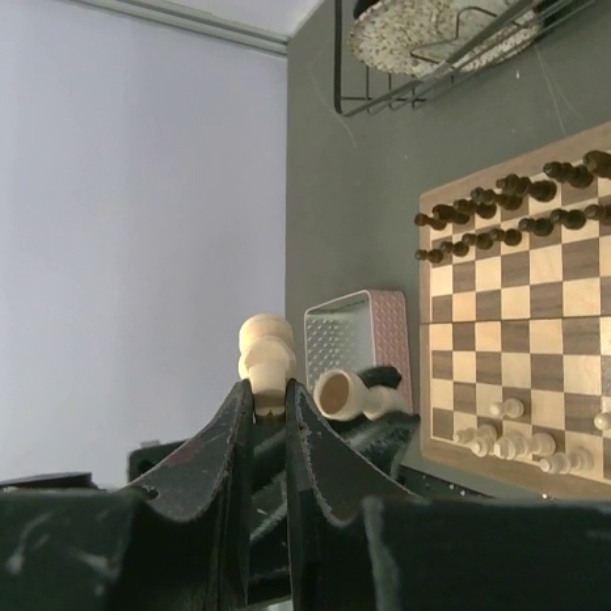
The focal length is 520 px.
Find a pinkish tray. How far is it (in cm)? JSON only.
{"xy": [354, 333], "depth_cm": 72.3}
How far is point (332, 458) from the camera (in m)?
0.090
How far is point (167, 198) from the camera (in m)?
0.902
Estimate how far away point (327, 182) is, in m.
0.806
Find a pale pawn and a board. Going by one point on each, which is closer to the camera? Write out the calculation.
Pale pawn: pixel (512, 409), depth ≈ 43.3 cm
Board: pixel (576, 324), depth ≈ 39.1 cm
Comparison: 39.1 < 43.3
Closer to the camera: board
